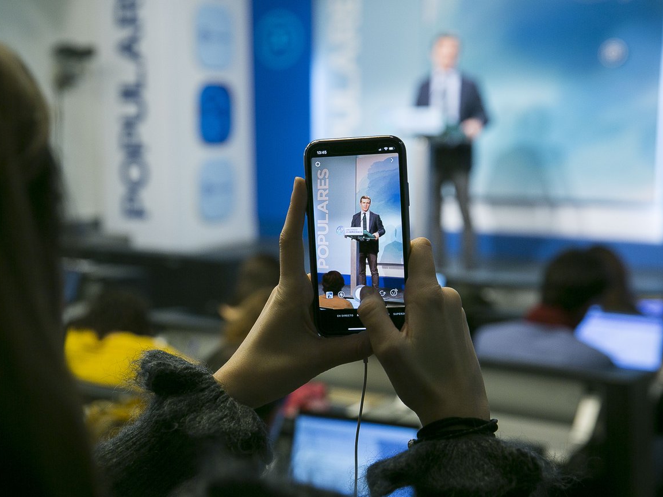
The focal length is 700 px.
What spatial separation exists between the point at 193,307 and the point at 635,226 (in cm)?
358

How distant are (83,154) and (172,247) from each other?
5.03 feet

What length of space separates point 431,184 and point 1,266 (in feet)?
15.5

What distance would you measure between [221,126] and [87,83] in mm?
1328

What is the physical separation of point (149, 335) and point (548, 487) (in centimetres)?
190

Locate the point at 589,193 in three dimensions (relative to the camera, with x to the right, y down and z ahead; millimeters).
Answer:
(2003, -425, 5443)

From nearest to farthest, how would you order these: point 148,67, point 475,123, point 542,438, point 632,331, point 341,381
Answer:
point 542,438 → point 341,381 → point 632,331 → point 475,123 → point 148,67

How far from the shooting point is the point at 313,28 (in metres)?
6.59

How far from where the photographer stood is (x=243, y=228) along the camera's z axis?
22.2 ft

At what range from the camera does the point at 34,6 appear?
649cm

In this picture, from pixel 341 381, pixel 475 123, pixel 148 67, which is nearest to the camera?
pixel 341 381

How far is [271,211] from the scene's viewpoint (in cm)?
679

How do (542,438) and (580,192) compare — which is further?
(580,192)

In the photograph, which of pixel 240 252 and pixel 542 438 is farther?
pixel 240 252

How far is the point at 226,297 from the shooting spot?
5.82 metres

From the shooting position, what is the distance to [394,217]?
72cm

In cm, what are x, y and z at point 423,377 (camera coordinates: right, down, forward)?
(8, 12, 64)

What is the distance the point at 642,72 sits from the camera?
5.19 m

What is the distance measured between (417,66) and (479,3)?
2.38 feet

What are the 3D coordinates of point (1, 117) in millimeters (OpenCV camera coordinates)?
(-202, -80, 427)

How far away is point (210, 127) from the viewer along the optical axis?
6.27 metres

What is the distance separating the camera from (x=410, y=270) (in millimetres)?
671

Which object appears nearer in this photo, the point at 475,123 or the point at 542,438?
the point at 542,438
